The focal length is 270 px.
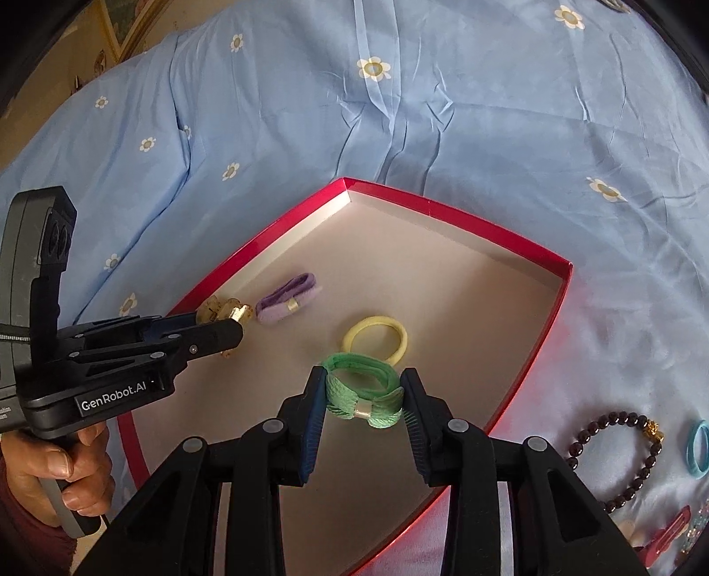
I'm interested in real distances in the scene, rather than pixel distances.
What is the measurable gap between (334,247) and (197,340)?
131 mm

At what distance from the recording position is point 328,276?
0.659 feet

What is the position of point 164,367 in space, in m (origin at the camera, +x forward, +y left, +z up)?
(0.091, 0.082, -0.027)

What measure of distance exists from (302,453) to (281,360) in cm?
10.4

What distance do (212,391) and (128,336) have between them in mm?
71

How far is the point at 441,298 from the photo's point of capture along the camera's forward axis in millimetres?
167

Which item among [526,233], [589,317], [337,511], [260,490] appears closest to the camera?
[260,490]

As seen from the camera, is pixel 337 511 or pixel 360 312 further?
pixel 360 312

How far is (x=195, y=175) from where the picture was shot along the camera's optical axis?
52.0 centimetres

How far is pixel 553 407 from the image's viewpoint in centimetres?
10.9

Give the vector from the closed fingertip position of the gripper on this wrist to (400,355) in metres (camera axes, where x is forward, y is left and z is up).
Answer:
(0.019, -0.021, 0.008)

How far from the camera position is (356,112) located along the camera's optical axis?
12.53 inches

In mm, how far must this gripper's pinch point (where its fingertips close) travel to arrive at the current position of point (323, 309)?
69

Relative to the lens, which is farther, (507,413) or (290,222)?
(290,222)

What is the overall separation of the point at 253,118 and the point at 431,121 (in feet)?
1.096

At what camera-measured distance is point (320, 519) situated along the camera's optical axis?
4.06 inches

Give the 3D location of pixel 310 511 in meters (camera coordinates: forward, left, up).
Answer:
(0.107, 0.025, -0.104)

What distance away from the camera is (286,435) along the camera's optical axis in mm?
72

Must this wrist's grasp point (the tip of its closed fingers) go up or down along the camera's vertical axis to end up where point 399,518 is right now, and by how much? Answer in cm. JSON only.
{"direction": "down", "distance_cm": 6.3}

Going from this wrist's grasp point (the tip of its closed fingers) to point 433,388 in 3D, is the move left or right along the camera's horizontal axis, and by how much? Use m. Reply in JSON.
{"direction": "right", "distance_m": 0.037}

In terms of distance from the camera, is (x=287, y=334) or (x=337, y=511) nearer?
(x=337, y=511)

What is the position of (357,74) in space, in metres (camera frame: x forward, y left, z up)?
(0.279, 0.004, 0.319)

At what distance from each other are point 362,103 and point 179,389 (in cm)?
39.8

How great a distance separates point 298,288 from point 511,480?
0.526 ft

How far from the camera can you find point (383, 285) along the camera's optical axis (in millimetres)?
185

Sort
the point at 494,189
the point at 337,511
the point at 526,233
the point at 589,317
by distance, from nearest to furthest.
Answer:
the point at 337,511 < the point at 589,317 < the point at 526,233 < the point at 494,189

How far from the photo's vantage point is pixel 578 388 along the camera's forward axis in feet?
0.356
